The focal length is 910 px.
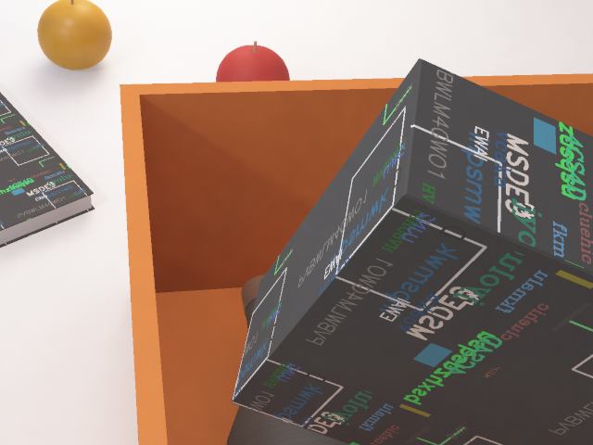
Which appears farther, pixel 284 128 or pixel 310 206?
pixel 310 206

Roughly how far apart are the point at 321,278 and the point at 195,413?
282mm

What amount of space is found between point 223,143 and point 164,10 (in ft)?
1.375

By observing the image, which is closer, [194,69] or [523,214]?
[523,214]

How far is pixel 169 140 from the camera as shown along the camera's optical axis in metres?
0.551

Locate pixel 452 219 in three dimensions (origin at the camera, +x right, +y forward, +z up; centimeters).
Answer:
(4.5, 26.5, 0.1)

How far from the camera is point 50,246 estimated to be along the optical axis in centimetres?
66.8

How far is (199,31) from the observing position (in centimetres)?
90.9

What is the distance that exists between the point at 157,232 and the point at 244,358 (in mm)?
235

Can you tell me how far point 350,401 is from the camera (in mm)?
355

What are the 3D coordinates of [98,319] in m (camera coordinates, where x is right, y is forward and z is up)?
(-0.135, 0.620, -0.066)

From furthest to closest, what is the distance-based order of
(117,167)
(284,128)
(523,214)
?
(117,167) > (284,128) > (523,214)

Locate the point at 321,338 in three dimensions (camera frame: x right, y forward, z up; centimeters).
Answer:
(0.9, 32.5, -4.1)

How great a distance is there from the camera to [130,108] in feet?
1.687

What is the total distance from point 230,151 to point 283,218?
7.0 centimetres

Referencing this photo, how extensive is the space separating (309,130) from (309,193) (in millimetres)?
52

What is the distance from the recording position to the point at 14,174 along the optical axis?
2.289ft

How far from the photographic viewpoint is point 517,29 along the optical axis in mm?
968

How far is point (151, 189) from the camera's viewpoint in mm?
575

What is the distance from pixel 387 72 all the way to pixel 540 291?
2.037 ft

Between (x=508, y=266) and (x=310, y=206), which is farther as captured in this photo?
(x=310, y=206)

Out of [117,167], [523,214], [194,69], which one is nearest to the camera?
[523,214]

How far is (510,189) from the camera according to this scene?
280mm
